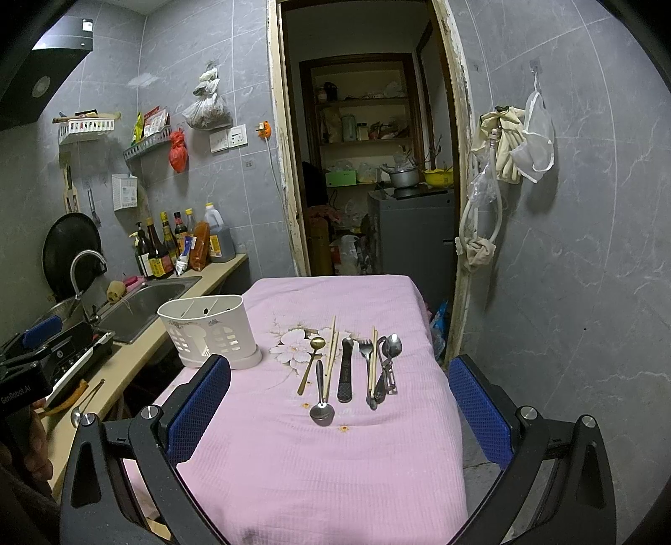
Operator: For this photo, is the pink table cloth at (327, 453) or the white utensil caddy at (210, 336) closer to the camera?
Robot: The pink table cloth is nearer the lens.
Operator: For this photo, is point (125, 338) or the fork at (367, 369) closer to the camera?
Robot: The fork at (367, 369) is nearer the lens.
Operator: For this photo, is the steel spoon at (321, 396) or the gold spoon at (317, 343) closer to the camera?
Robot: The steel spoon is nearer the lens.
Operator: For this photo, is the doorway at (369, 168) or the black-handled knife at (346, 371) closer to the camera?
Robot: The black-handled knife is nearer the lens.
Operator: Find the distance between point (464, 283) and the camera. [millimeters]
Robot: Somewhere near 1042 millimeters.
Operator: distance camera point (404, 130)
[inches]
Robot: 73.9 inches from the camera.
